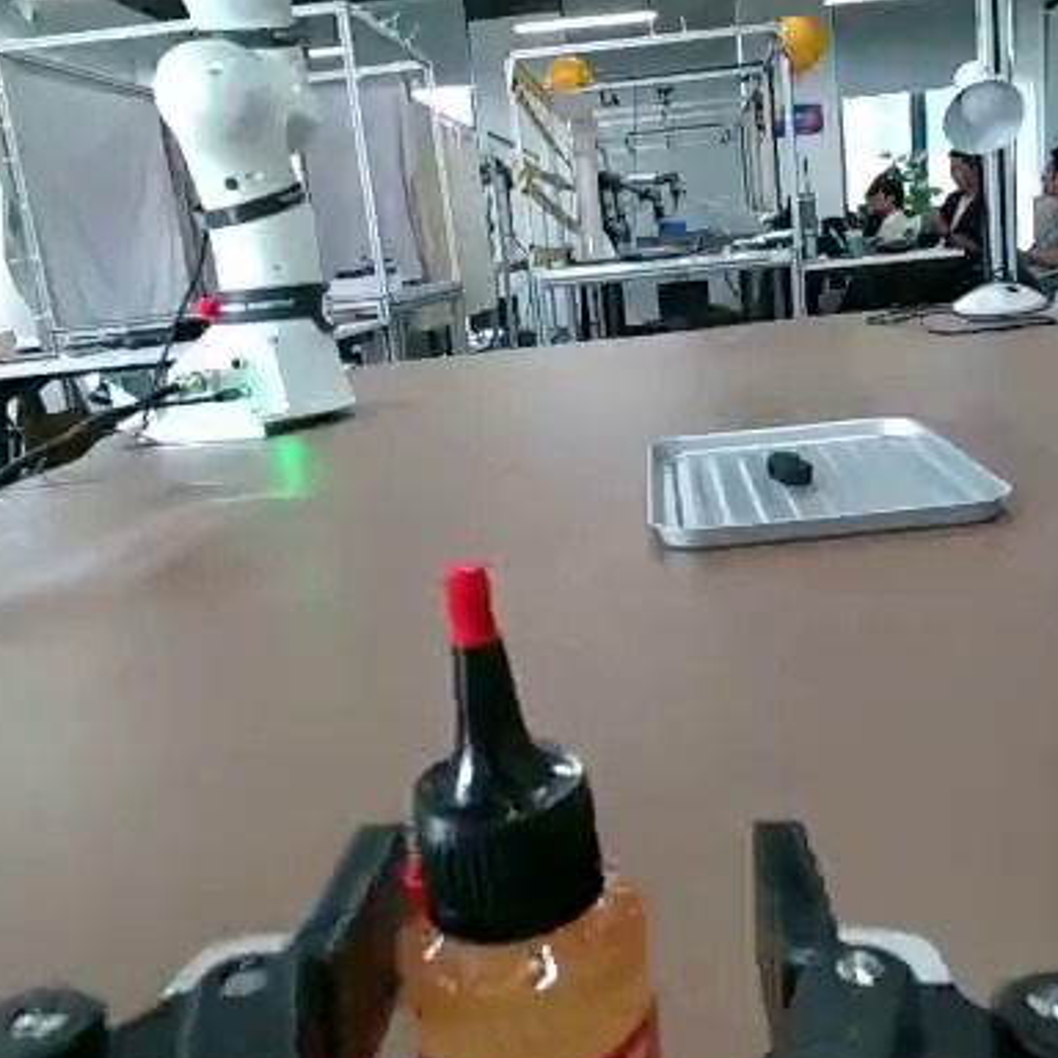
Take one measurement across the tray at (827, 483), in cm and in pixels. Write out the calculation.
Real span ≈ 20.1 cm
Edge pixels: (649, 496), (984, 466)
Span in pixels = √((984 − 649)² + (496 − 466)²) = 336 px
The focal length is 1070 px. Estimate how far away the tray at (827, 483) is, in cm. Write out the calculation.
Distance = focal length × real span / span in pixels = 1070 × 20.1 / 336 = 64.0 cm
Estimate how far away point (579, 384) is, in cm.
129.2
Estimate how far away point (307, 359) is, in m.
1.15
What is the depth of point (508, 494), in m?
0.74
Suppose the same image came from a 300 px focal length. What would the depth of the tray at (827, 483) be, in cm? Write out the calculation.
Distance = focal length × real span / span in pixels = 300 × 20.1 / 336 = 17.9 cm
